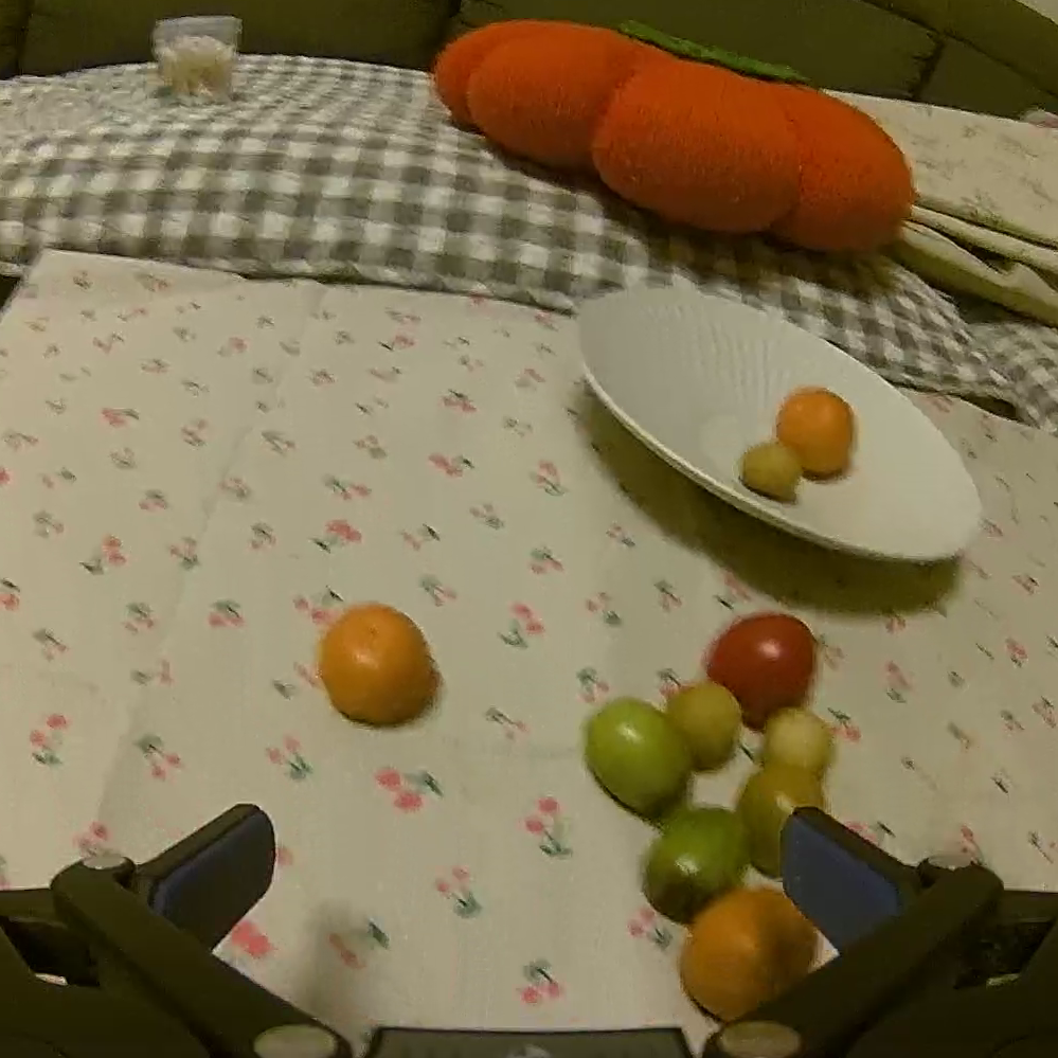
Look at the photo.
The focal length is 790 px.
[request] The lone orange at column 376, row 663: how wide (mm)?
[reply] 34 millimeters
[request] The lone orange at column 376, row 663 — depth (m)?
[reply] 0.23 meters
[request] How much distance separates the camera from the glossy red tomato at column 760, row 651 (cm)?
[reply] 25 centimeters
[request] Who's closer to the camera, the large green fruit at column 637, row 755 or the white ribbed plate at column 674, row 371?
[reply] the large green fruit
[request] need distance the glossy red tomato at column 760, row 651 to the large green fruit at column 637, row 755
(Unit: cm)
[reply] 6 centimeters
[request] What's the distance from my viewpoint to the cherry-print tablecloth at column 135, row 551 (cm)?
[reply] 26 centimeters
